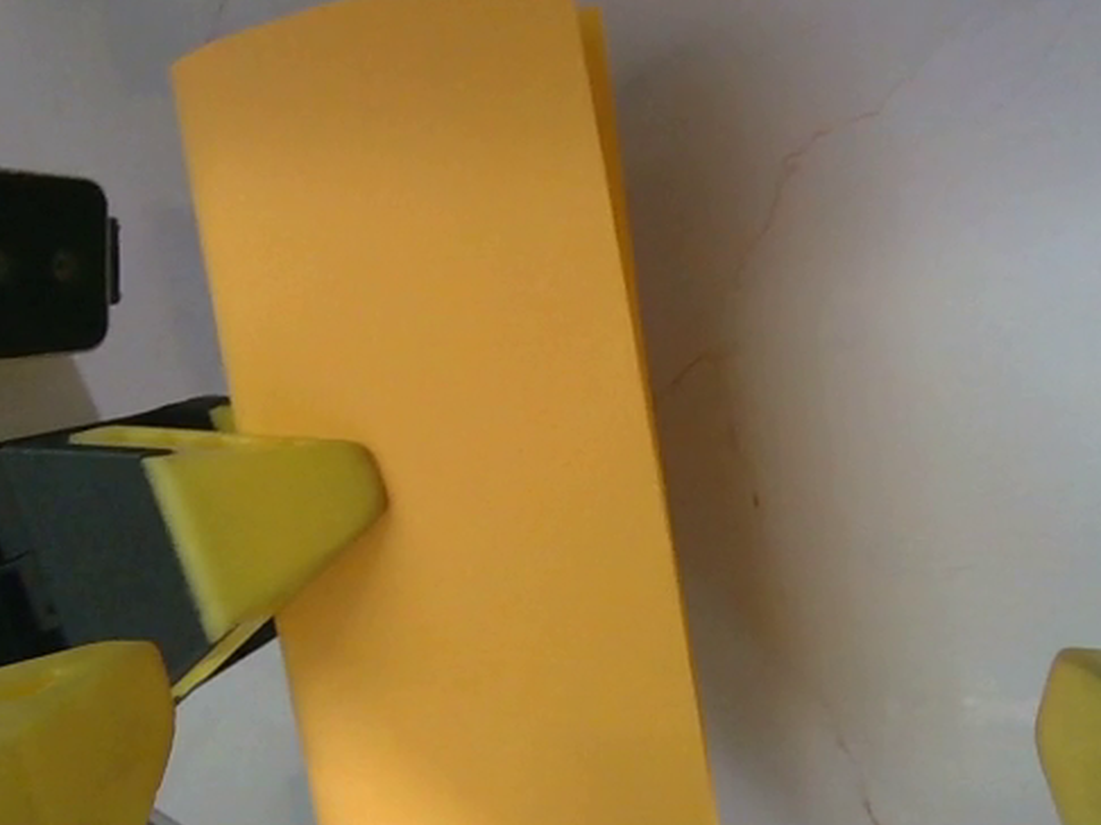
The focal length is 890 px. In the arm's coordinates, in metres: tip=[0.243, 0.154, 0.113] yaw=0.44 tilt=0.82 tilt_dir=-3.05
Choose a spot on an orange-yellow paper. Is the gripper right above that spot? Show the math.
Orange-yellow paper: at (413, 234)
Where the gripper would land: (1000, 469)
Error right in the picture ~ -0.083 m
Error up in the picture ~ 0.042 m
Picture right, in the arm's axes = (cos(yaw), sin(yaw)) = (cos(0.44), sin(0.44)) = (0.905, 0.426)
Picture up, in the arm's axes = (-sin(yaw), cos(yaw)) = (-0.426, 0.905)
Move = error right * picture right + error up * picture up = -0.083 * (0.905, 0.426) + 0.042 * (-0.426, 0.905) = (-0.093, 0.003) m
Target = tip + move = (0.243, 0.154) + (-0.093, 0.003) = (0.150, 0.157) m
Length of the move = sqrt((-0.093)**2 + 0.003**2) = 0.093 m
Lined up (within 0.02 m)? 0.093 >= 0.02, so no
